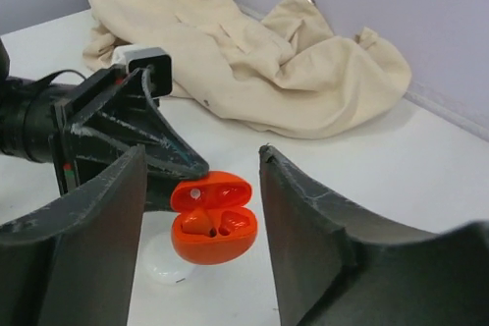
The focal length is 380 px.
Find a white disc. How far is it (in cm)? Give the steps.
Pixel: (165, 265)
Endpoints: (149, 239), (181, 281)
Size in pixels = sqrt((181 - 149)^2 + (281 - 239)^2) = 53 px
Physical size: about 4.8 cm
Depth = focal length * physical size / size in pixels = 380 * 4.8 / 53 = 34.4 cm
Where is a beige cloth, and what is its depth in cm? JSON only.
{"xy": [238, 59], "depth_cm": 56.8}
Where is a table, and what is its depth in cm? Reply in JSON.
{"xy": [444, 168], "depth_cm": 47.5}
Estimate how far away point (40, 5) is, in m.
0.717
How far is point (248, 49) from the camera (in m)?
0.592
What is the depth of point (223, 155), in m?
0.467
